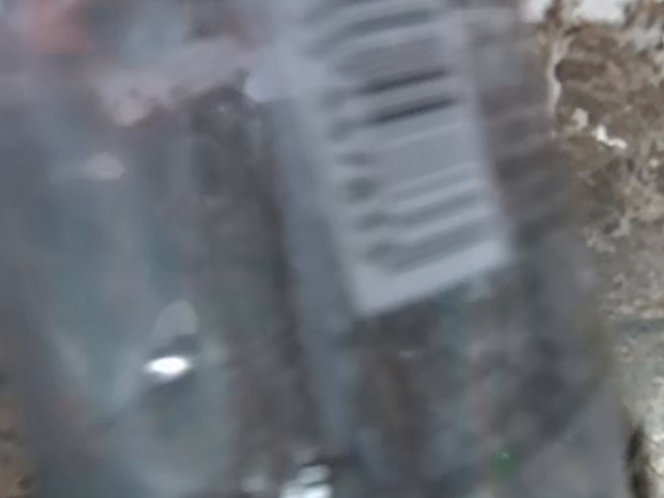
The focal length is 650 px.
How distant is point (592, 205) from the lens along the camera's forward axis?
9.7 cm

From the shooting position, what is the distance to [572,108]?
0.311 ft

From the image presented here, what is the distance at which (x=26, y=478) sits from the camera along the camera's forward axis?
0.106 meters

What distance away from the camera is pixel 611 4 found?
9.3 cm

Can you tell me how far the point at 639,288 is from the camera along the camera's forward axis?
0.321 feet

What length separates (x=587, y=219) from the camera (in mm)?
97

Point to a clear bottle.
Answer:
[264,156]

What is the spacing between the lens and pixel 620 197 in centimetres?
9.6

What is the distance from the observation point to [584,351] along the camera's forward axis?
3.90 inches
